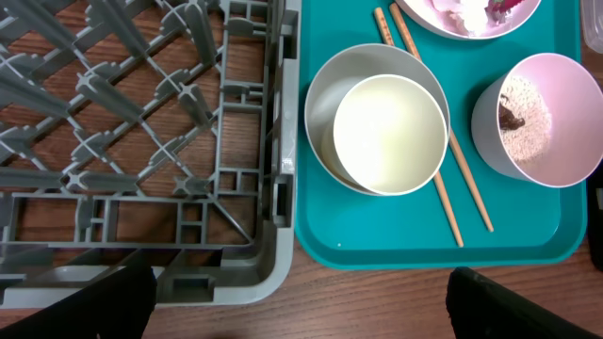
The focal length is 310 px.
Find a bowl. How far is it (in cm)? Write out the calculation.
Location: (568, 160)
Opposite edges: (537, 55), (537, 183)
Span in the image = 183 - 55 = 128 px
Real span ≈ 11.6 cm
Distance from the camera = focal length × real span / span in the image = 310 × 11.6 / 128 = 28.1 cm
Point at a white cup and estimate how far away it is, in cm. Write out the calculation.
Location: (386, 136)
Opposite edges: (364, 189), (412, 81)
Span in the image = √((412 - 364)² + (189 - 81)²) = 118 px
Real span ≈ 7.4 cm
Distance from the camera = focal length × real span / span in the image = 310 × 7.4 / 118 = 19.4 cm
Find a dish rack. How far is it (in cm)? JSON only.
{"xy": [236, 282], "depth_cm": 16.8}
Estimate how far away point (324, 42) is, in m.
0.279
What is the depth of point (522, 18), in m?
0.298
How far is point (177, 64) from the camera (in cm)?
25.8
